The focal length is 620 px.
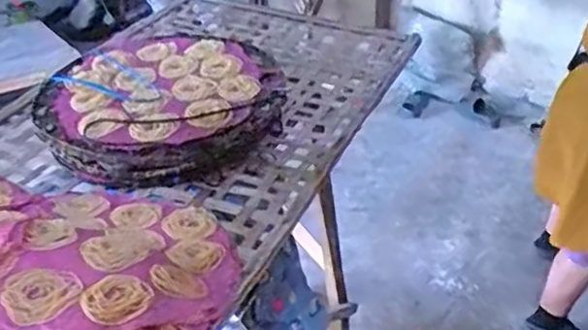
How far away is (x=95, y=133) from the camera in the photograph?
1.00 m

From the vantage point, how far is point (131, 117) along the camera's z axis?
99.2 cm

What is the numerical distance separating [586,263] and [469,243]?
0.66m

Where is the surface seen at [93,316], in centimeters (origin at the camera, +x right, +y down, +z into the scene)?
(-20.2, 15.3, 62.7)

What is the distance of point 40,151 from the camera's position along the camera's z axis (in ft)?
3.56

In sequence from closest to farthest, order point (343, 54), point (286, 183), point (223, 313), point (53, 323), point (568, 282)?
point (53, 323), point (223, 313), point (286, 183), point (343, 54), point (568, 282)

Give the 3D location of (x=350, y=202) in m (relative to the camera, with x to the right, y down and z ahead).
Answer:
(0.236, 0.156, 2.585)

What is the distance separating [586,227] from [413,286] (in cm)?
65.5

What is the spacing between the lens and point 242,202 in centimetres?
91.9

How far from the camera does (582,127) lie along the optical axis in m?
1.48

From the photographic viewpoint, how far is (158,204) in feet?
2.95

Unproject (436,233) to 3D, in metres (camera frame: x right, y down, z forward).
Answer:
(0.533, 0.257, 2.329)

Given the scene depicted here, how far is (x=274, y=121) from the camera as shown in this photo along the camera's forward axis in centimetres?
103.7

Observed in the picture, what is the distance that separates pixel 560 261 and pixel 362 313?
617 mm

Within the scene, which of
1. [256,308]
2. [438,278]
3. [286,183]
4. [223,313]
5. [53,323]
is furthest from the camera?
[438,278]

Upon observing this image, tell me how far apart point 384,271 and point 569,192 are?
0.74 metres

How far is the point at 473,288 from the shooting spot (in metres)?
2.05

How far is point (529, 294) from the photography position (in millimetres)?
2008

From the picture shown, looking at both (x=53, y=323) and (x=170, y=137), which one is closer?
(x=53, y=323)

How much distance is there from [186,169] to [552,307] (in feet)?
4.31

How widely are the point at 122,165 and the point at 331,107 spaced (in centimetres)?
39.7

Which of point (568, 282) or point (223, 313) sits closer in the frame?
point (223, 313)

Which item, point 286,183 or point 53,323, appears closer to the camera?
point 53,323
